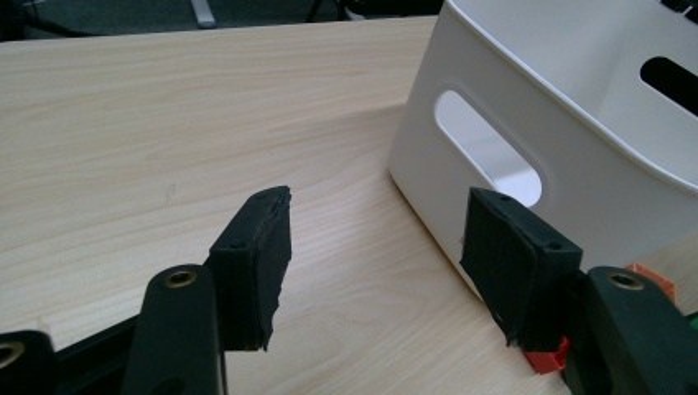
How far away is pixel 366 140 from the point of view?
335mm

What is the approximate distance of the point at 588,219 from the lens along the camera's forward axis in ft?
0.527

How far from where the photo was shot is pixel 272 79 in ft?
1.199

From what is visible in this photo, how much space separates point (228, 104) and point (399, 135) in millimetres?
164

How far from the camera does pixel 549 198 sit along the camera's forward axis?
172 millimetres

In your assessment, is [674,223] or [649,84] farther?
[649,84]

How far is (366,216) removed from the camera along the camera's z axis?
0.916 ft

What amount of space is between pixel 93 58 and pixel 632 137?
1.716ft

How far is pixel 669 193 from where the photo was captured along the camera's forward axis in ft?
0.439

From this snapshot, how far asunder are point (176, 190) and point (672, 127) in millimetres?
425

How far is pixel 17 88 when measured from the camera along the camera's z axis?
0.290m

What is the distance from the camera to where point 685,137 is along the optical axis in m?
0.314

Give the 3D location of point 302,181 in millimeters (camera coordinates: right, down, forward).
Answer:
(-38, -13, 288)

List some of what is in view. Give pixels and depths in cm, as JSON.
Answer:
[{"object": "red brick", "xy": [545, 361], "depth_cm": 21.7}]

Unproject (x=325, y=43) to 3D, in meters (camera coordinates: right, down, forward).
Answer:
(-0.029, -0.186, 0.432)

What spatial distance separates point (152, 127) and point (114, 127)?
28 millimetres

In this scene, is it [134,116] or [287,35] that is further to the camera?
[287,35]

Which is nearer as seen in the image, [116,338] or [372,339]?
[116,338]
